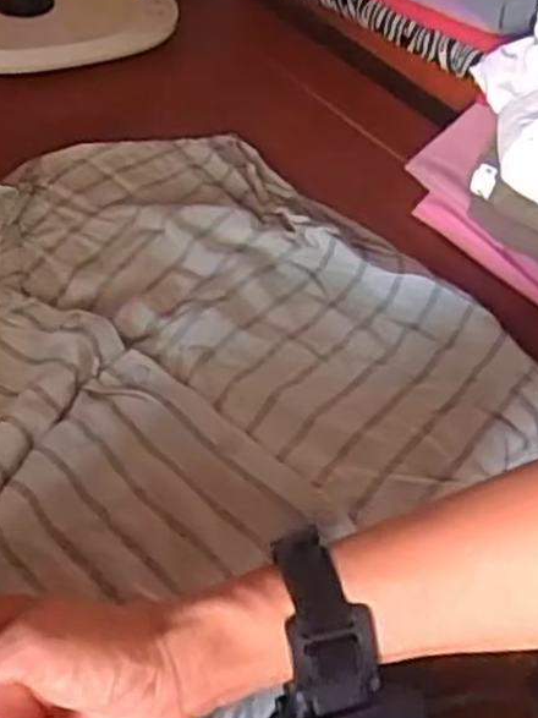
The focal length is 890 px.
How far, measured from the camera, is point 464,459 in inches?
21.90

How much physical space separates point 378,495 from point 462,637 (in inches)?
5.45

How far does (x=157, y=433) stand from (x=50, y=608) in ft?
0.533

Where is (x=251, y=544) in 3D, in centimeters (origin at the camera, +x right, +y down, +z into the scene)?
(-1.0, 9.8, 49.6)

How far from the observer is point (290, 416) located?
0.553 meters

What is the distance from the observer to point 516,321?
0.659 meters

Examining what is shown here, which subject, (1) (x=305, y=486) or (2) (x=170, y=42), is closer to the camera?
(1) (x=305, y=486)

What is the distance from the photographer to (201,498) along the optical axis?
50.9 cm

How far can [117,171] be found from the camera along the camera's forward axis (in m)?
0.676

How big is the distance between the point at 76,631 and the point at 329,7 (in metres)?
0.628

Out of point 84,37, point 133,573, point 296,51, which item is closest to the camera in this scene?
point 133,573

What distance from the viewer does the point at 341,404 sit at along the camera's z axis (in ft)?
1.860

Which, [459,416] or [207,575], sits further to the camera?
[459,416]

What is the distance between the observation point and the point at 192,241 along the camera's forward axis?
0.626 meters

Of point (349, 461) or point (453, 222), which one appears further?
point (453, 222)

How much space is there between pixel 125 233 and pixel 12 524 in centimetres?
23.7

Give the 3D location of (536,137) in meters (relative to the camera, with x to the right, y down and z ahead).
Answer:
(0.176, -0.147, 0.588)

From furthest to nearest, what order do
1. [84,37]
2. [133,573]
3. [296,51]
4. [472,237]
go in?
[296,51] > [84,37] > [472,237] > [133,573]

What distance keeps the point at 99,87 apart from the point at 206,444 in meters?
0.391

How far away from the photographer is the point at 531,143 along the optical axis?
0.590 meters

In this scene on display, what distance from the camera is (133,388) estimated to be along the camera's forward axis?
543 millimetres

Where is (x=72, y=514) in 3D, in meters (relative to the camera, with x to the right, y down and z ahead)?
(-0.106, 0.083, 0.489)

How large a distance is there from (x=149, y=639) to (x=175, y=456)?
0.510ft
